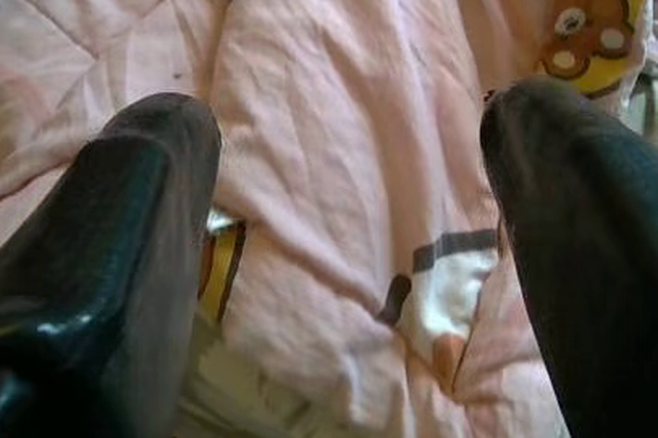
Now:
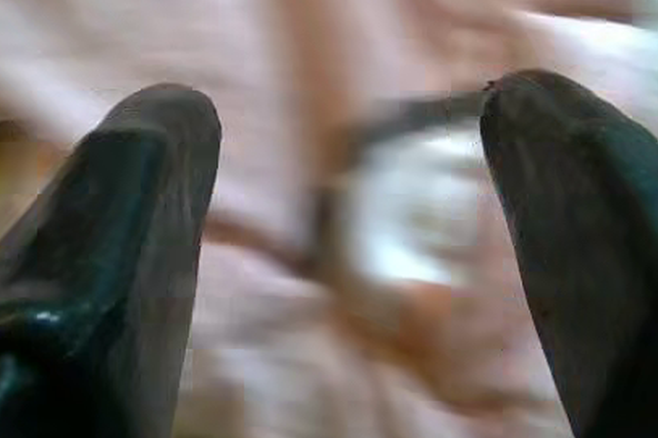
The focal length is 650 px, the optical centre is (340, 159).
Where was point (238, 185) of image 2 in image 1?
[360, 270]
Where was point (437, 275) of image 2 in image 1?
[459, 332]
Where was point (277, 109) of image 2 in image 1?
[384, 232]
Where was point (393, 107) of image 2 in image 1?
[445, 238]
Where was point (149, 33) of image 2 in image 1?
[325, 186]
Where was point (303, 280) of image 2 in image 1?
[387, 326]
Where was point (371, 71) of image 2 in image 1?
[435, 218]
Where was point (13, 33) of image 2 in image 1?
[259, 179]
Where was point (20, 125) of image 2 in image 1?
[256, 226]
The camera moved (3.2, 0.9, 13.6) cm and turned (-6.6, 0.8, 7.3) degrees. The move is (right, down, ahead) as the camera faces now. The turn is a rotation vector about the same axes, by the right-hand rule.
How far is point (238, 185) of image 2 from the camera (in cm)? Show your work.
In image 1: (360, 270)
Lens distortion: small
Corrected for the turn = (360, 270) rotated by (6.6, -0.8, -7.3) degrees = (360, 191)
Disparity in x = 360 - 238 = 122 px
Pixels from centre = 360 - 340 = 20 px
Depth = (focal length · move right - pixels from centre · move ahead) / disparity = (650 · 3.2 - 20 · 13.6) / 122 = (2080 - 272) / 122 = 1808 / 122 = 14.8 cm
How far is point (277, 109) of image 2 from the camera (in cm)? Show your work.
In image 1: (384, 232)
Lens distortion: small
Corrected for the turn = (384, 232) rotated by (6.6, -0.8, -7.3) degrees = (379, 151)
Disparity in x = 379 - 277 = 102 px
Pixels from centre = 379 - 340 = 39 px
Depth = (focal length · move right - pixels from centre · move ahead) / disparity = (650 · 3.2 - 39 · 13.6) / 102 = (2080 - 530.4) / 102 = 1549.6 / 102 = 15.2 cm
